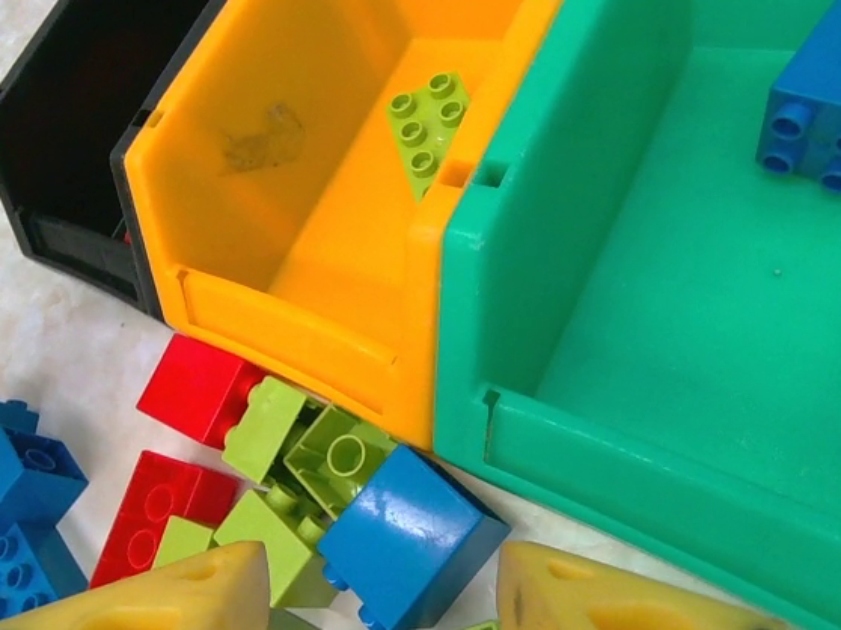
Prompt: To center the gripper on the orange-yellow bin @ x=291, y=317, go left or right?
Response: Left.

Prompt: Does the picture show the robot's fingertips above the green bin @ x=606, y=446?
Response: No.

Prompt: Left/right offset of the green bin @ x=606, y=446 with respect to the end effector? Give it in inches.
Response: 2.0 in right.

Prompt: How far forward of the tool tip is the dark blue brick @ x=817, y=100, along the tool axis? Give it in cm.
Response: 9.4 cm.

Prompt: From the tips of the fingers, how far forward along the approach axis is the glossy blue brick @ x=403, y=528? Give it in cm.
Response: 5.4 cm.

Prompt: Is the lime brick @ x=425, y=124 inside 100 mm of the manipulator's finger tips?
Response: No.

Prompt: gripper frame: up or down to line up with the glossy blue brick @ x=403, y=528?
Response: Down.

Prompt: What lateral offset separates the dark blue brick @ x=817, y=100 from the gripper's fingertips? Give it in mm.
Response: 112 mm right.

